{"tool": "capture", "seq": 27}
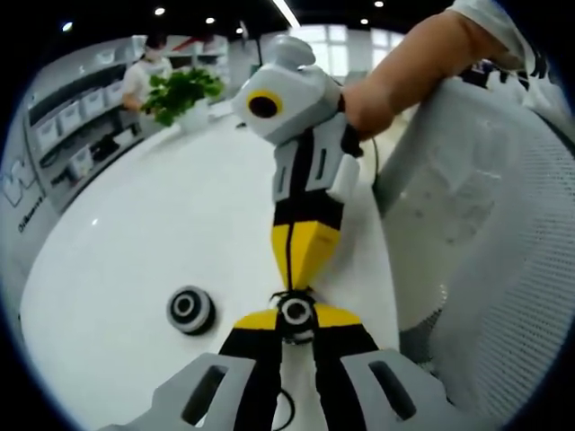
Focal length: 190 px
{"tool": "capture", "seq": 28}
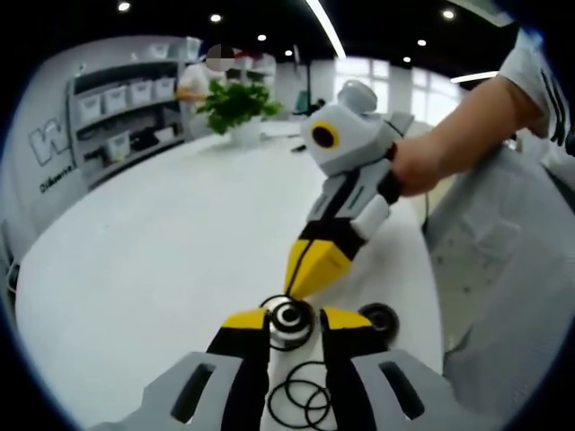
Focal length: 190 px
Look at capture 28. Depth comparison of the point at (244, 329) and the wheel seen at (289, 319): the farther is the wheel seen at (289, 319).
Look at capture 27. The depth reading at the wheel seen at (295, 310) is one hundred twenty-four millimetres.
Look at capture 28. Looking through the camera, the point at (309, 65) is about one thousand five hundred ninety-two millimetres away.
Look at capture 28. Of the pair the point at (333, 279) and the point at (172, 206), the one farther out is the point at (172, 206).
